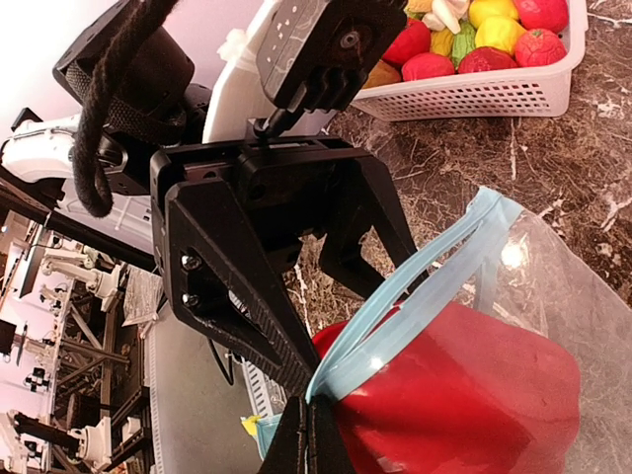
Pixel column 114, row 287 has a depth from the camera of 1.19m.
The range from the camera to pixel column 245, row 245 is 0.10m.
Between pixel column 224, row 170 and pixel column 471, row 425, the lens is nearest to pixel column 471, row 425.
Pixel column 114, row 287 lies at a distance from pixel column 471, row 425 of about 1.39m.
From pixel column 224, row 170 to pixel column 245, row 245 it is 0.04m.
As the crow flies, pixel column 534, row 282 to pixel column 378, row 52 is 0.25m.
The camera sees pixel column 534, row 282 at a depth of 0.25m.
